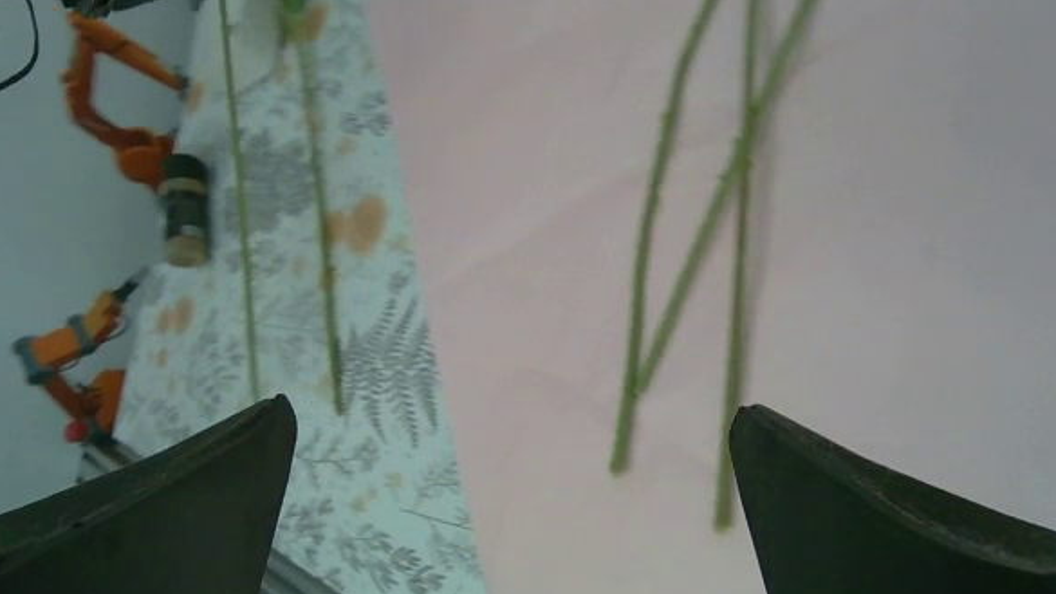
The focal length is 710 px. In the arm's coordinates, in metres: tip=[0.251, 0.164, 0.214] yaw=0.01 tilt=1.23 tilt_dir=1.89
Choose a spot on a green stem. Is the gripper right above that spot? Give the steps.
Green stem: pixel (620, 455)
Where the gripper would land: (823, 460)
Gap right in the picture ≈ -0.099 m
Gap up in the picture ≈ 0.006 m
Picture right, in the arm's axes = (cos(yaw), sin(yaw)) = (cos(0.01), sin(0.01)) = (1.000, 0.010)
Picture up, in the arm's axes = (-sin(yaw), cos(yaw)) = (-0.010, 1.000)
Move = gap right × picture right + gap up × picture up = -0.099 × (1.000, 0.010) + 0.006 × (-0.010, 1.000) = (-0.099, 0.005) m
Goal = tip + move = (0.251, 0.164) + (-0.099, 0.005) = (0.152, 0.169) m
Distance to move = √((-0.099)² + 0.005²) = 0.099 m
Lined up (within 0.02 m)? 0.099 ≥ 0.02, so no
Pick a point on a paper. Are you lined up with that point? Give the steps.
Paper: pixel (925, 197)
Where the gripper would land: (823, 460)
Gap right in the picture ≈ 0.052 m
Gap up in the picture ≈ 0.102 m
Picture right, in the arm's axes = (cos(yaw), sin(yaw)) = (cos(0.01), sin(0.01)) = (1.000, 0.010)
Picture up, in the arm's axes = (-sin(yaw), cos(yaw)) = (-0.010, 1.000)
Move = gap right × picture right + gap up × picture up = 0.052 × (1.000, 0.010) + 0.102 × (-0.010, 1.000) = (0.051, 0.103) m
Goal = tip + move = (0.251, 0.164) + (0.051, 0.103) = (0.302, 0.267) m
Distance to move = √(0.051² + 0.103²) = 0.115 m
Lined up (within 0.02 m)? 0.115 ≥ 0.02, so no
